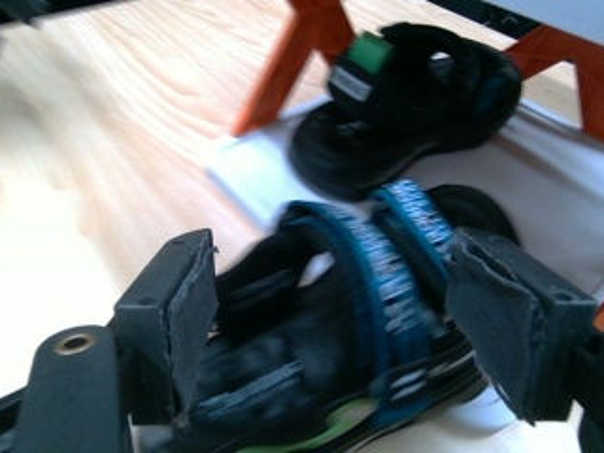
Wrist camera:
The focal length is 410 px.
Question: what depth is the point at (x=257, y=410) at
(Unit: centimeters)
Answer: 13.2 centimeters

Question: How far into the scene is the point at (x=389, y=225), counting from the camera in centimeters?
Answer: 15.1 centimeters

Question: Need to know if the point at (x=557, y=134) is further from the camera than the point at (x=310, y=134).
Answer: yes

Question: distance camera the point at (x=144, y=372)
(Unit: centimeters)
Answer: 6.8 centimeters

